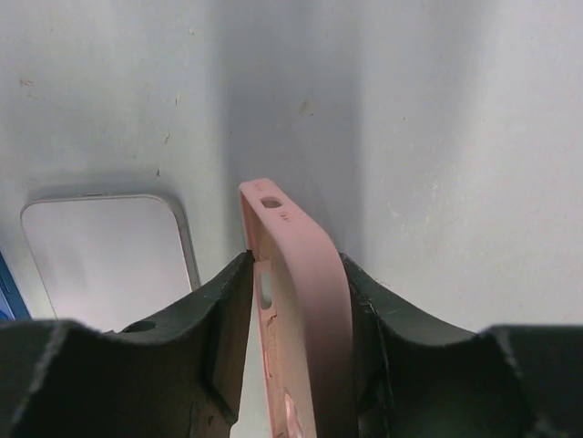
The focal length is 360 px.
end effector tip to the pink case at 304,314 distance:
6 centimeters
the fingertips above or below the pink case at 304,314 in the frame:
above
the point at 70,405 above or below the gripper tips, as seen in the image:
below
